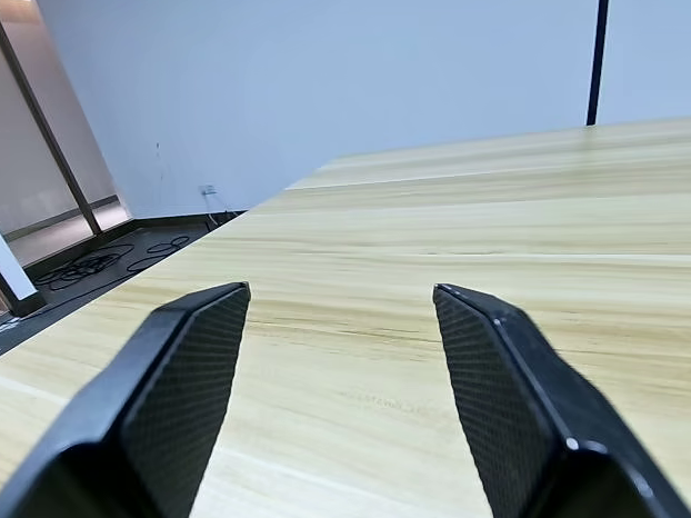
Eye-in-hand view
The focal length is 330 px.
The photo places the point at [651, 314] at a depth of 0.175 m.
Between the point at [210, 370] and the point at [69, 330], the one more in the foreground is the point at [210, 370].
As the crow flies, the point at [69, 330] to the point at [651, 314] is 0.402 m.
